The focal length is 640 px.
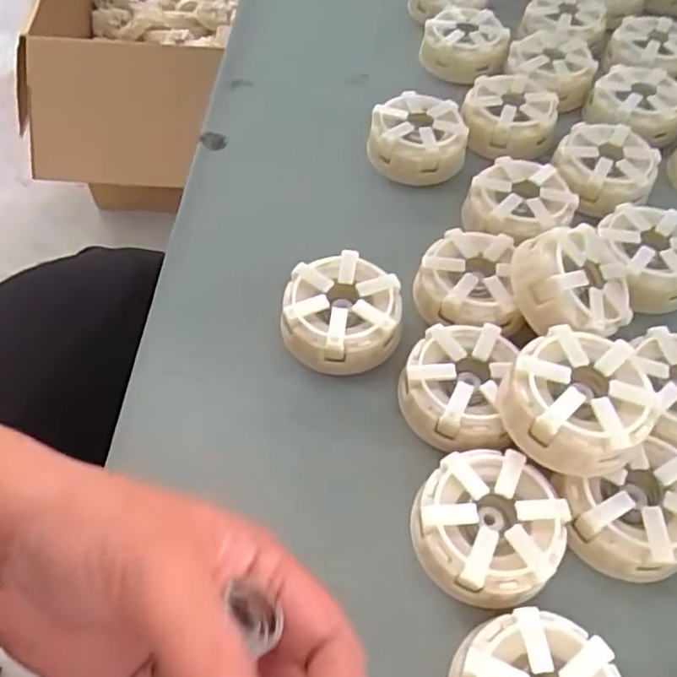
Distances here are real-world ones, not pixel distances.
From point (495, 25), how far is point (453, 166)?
0.415 ft

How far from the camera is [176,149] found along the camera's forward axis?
1.172 meters

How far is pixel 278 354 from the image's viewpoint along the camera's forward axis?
0.334 m

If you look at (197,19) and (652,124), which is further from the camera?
(197,19)

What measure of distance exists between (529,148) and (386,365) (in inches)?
7.27

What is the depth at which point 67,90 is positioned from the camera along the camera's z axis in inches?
42.96

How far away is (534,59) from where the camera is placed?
428 mm

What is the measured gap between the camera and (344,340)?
0.311 meters

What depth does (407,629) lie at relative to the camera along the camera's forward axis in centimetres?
27.1

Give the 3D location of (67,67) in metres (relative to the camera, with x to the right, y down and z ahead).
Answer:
(-0.438, -0.438, 1.028)

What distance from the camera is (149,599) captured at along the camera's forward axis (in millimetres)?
177

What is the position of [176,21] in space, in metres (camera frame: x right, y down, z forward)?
(-0.287, -0.563, 1.132)

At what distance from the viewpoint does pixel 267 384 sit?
1.075 feet

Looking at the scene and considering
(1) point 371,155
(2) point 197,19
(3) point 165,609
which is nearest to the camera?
(3) point 165,609

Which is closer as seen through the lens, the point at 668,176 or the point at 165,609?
the point at 165,609

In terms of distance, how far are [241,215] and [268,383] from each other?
0.887ft

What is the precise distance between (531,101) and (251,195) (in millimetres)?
236

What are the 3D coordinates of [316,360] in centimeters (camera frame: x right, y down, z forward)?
(-1.1, 1.1, 32.3)

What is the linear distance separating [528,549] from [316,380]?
0.130 metres

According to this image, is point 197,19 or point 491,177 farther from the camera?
point 197,19

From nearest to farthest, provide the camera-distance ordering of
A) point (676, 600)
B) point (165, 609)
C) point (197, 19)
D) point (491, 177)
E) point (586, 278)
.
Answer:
1. point (165, 609)
2. point (676, 600)
3. point (586, 278)
4. point (491, 177)
5. point (197, 19)

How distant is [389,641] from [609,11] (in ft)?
1.480

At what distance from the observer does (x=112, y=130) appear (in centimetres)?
117.4
